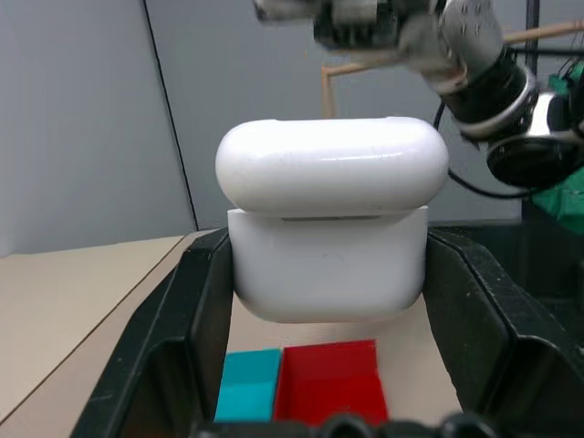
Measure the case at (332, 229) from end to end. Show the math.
Real size ~ 4.9 cm
Endpoints: (330, 119), (335, 322)
Size in the image = sqrt((335 - 330)**2 + (322 - 119)**2) = 203 px
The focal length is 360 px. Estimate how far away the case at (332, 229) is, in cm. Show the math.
Distance = focal length * real size / size in the image = 360 * 4.9 / 203 = 8.7 cm
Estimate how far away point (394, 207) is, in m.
0.08
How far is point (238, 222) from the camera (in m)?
0.09
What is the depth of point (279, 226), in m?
0.09
